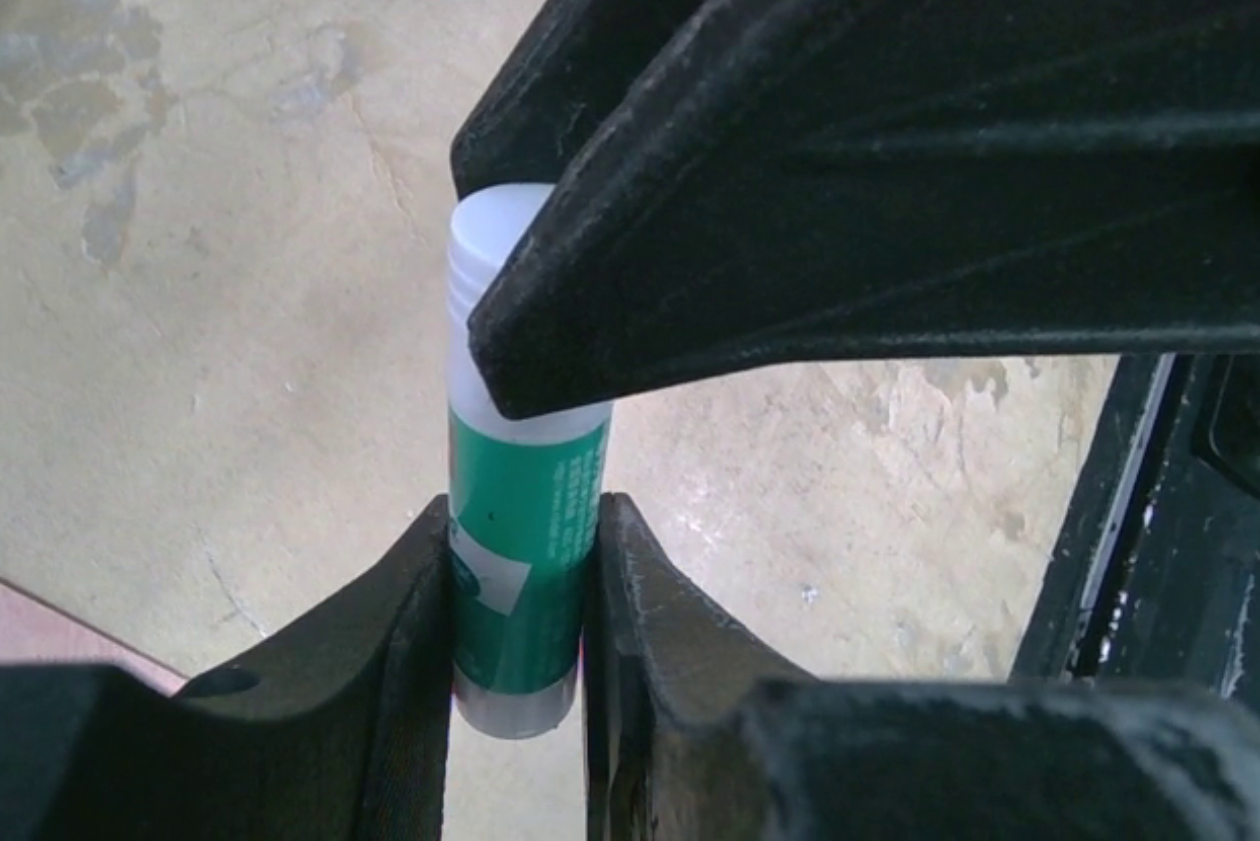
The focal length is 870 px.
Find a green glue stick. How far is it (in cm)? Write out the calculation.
Position in the image: (525, 461)
Opposite edges: (451, 462), (603, 460)
Apparent size = √((603 − 451)² + (462 − 460)²) = 152 px
True size ≈ 1.9 cm
Depth = focal length × true size ÷ apparent size = 870 × 1.9 ÷ 152 = 10.9 cm
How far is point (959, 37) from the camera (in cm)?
6.2
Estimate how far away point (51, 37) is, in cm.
28.3
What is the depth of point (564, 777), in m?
0.285
